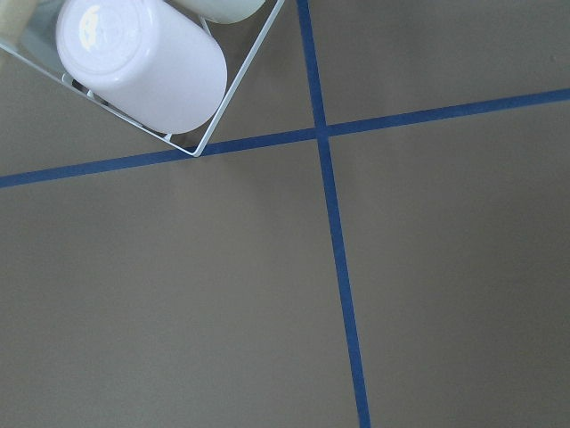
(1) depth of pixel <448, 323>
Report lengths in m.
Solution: 0.36 meters
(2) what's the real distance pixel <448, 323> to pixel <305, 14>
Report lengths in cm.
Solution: 30 centimeters
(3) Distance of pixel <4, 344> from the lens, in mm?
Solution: 373 millimeters
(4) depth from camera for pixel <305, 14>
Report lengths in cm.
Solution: 36 centimeters
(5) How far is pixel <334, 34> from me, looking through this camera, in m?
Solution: 0.36 meters
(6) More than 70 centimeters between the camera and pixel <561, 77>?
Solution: nope
